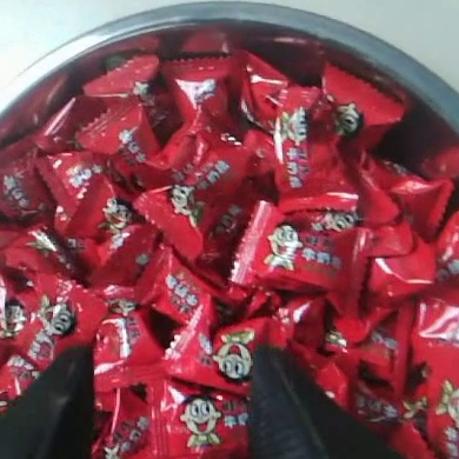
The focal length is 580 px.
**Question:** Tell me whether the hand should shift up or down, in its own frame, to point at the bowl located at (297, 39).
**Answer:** up

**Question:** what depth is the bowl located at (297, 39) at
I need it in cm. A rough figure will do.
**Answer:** 20

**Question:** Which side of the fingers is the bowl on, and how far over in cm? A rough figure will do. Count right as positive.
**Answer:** 4

